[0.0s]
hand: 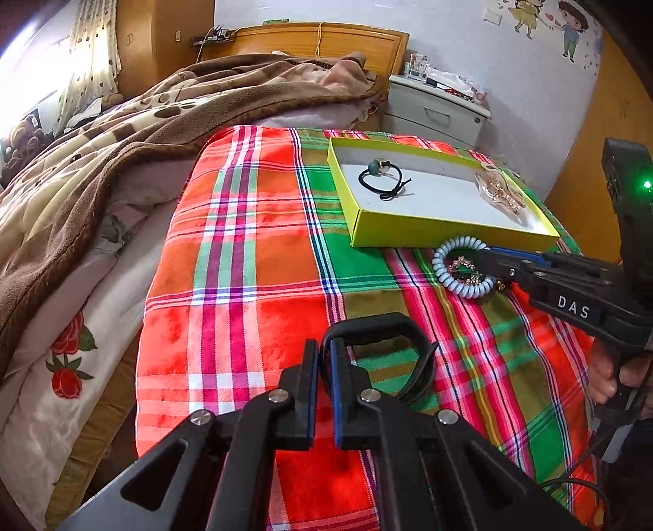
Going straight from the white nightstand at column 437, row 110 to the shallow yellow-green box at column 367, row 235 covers 34.8 inches.
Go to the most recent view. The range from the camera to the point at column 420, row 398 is 4.9 inches.
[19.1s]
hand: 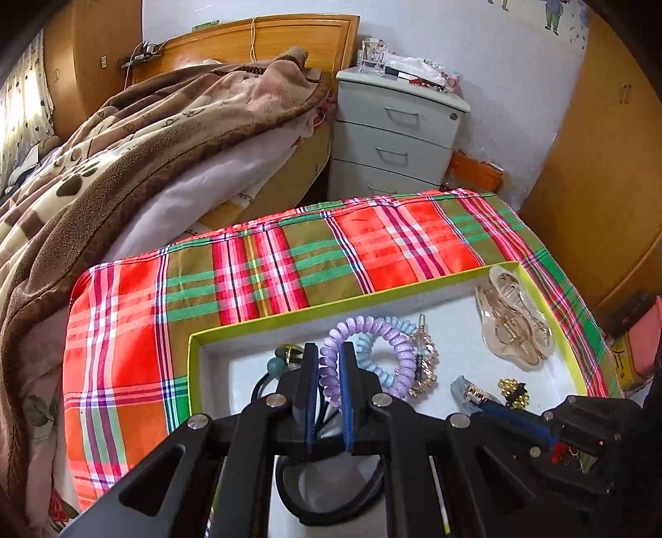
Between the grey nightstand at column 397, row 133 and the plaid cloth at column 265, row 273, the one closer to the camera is the plaid cloth.
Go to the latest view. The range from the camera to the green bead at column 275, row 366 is 5.8 inches.
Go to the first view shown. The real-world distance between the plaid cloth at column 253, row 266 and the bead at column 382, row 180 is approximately 7.0 inches.
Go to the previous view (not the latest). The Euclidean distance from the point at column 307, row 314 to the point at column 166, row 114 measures 29.0 inches.
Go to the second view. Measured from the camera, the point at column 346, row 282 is 7.7 inches away.
